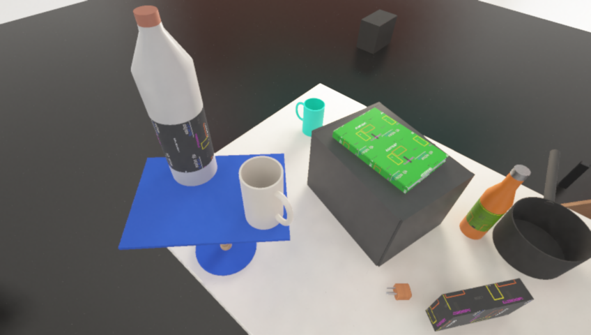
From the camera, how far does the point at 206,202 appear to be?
1.924 feet

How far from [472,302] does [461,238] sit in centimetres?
23.0

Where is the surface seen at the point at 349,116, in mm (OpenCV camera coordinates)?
(135, -128, 788)

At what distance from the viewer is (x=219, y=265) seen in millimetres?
716

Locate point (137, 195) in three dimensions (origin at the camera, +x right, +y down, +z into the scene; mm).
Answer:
(-298, 52, 592)

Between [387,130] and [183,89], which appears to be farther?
[387,130]

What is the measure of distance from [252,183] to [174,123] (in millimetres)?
161

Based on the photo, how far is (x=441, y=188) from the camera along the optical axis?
643 millimetres

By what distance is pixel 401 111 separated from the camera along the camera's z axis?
260.5 centimetres

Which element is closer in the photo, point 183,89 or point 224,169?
point 183,89

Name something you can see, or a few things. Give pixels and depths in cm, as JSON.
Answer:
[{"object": "bottle", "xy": [172, 100], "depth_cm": 46.4}, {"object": "mug", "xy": [266, 199], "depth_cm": 48.6}, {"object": "box", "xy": [477, 304], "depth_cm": 58.9}, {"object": "pot", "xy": [543, 232], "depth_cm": 80.5}]

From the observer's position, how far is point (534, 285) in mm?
715

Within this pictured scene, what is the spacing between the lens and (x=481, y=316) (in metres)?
0.621

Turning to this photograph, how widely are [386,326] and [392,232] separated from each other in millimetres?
201

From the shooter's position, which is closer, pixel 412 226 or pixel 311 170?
pixel 412 226

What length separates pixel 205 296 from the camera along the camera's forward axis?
156.1cm

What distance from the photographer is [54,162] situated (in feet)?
6.937

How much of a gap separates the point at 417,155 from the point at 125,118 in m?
2.388
